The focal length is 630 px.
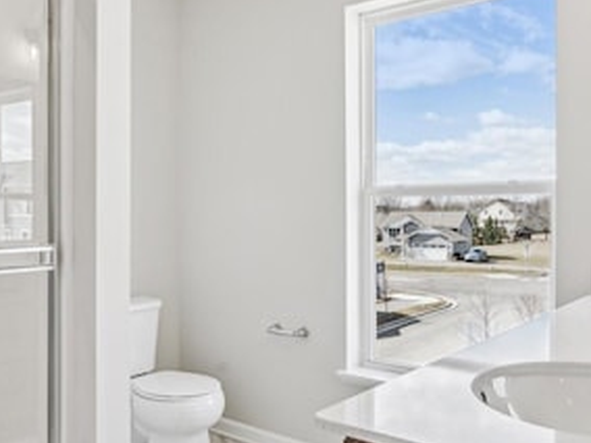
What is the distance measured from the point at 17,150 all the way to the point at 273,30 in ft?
5.23

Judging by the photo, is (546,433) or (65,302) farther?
(65,302)

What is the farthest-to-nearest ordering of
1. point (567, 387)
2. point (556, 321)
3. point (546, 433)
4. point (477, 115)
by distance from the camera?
point (477, 115) > point (556, 321) > point (567, 387) > point (546, 433)

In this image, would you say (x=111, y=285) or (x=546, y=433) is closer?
(x=546, y=433)

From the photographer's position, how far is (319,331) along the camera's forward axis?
2935 millimetres

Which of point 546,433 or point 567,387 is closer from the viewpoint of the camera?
point 546,433

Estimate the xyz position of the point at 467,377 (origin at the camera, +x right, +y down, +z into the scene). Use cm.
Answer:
(30, 28, 116)

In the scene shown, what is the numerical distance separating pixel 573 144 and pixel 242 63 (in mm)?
1614

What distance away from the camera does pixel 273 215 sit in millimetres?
3096

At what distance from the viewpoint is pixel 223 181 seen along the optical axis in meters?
3.28

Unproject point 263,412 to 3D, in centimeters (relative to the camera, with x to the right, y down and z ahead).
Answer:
(-17, 94, 311)

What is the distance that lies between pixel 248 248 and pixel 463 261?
3.42 ft

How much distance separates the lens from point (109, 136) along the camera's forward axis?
72.6 inches

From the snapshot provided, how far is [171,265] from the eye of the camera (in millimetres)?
3418

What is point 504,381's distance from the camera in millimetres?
1228

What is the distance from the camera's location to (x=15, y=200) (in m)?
1.85

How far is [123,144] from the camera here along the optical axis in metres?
1.89

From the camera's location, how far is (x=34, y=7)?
6.10 ft

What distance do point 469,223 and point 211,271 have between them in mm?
1352

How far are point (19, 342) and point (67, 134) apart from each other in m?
0.66

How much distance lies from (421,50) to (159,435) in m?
2.00

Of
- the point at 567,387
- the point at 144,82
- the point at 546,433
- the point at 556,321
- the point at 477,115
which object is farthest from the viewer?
the point at 144,82

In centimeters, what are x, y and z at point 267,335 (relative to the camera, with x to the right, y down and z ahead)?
(-15, 56, 311)
